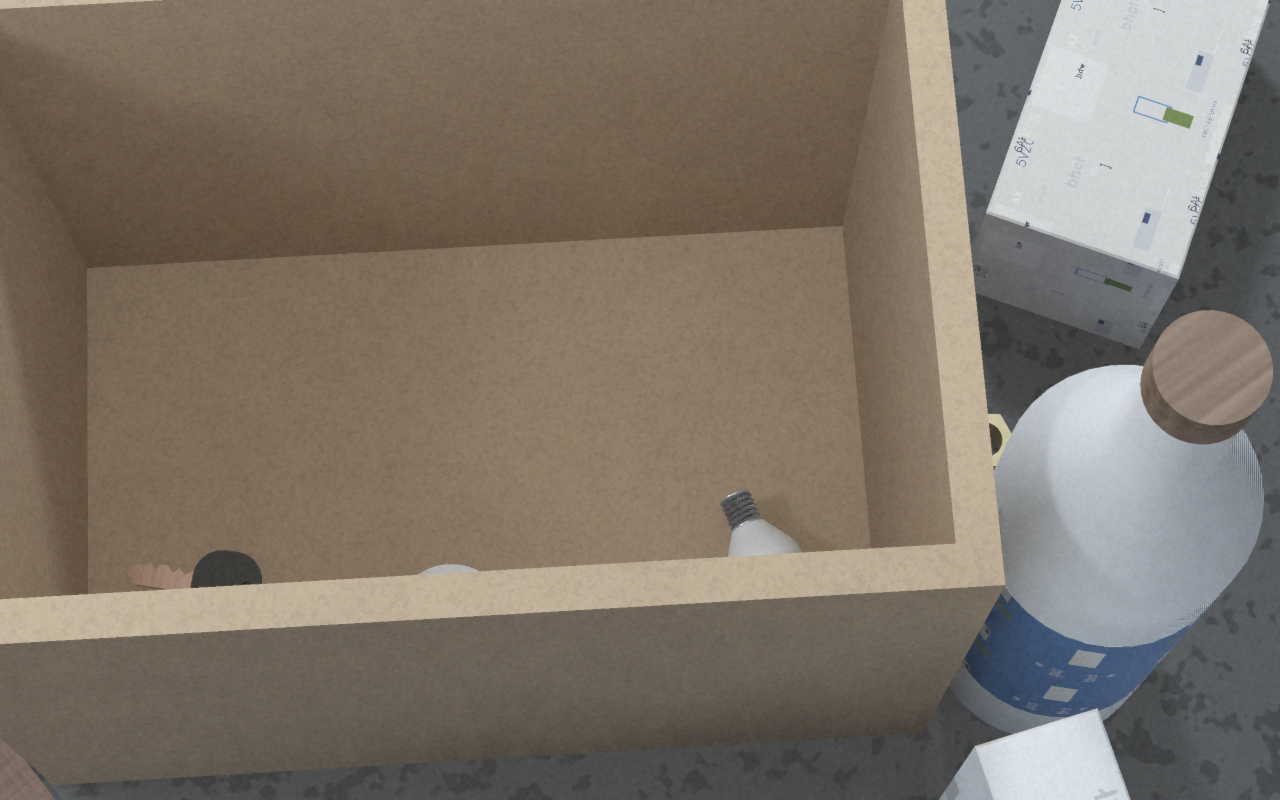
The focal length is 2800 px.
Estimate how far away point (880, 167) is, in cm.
89.1
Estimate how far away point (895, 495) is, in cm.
90.1
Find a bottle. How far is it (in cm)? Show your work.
Location: (1119, 523)
Edge pixels: (996, 497), (1251, 550)
Size in the image = √((1251 - 996)² + (550 - 497)²) = 260 px
Physical size ≈ 7.3 cm
Depth = focal length · physical size / size in the image = 2800 · 7.3 / 260 = 78.6 cm
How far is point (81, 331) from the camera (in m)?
0.996
